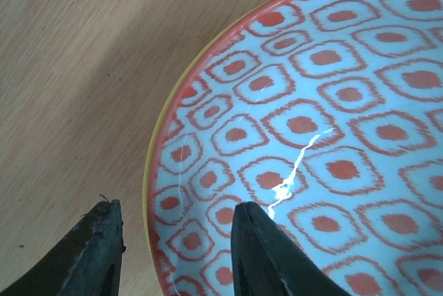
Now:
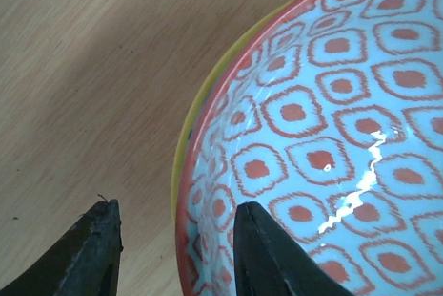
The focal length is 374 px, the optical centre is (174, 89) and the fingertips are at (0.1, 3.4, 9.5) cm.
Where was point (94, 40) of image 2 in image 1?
[83, 70]
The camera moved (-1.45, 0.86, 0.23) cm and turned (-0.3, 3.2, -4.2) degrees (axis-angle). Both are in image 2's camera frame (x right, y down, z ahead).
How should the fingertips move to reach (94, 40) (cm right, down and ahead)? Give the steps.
Match in image 1: (83, 70)
Lens distortion: small
Corrected for the turn = (83, 70) rotated by (0.3, -3.2, 4.2) degrees = (62, 60)
Shift in x = 62 − 94 = -32 px
Pixels from centre = 62 − 174 = -112 px
Depth = (focal length × move right − pixels from centre × move ahead) ÷ shift = (374 × (-1.45) − (-112) × 0.23) ÷ (-32) = (-542.3 − (-25.76)) ÷ (-32) = -516.54 ÷ (-32) = 16.1 cm
Right of the camera = (x − centre x) × depth ÷ focal length = (94 − 174) × 16.1 ÷ 374 = -3.4 cm
Down from the camera = (y − centre y) × depth ÷ focal length = (40 − 89) × 16.1 ÷ 374 = -2.1 cm
From the fingertips = (right, down, depth) − fingertips = (-3.4, -2.1, 16.1) − (0.1, 3.4, 9.5) = (-3.5, -5.5, 6.6) cm
Between the fingers? no
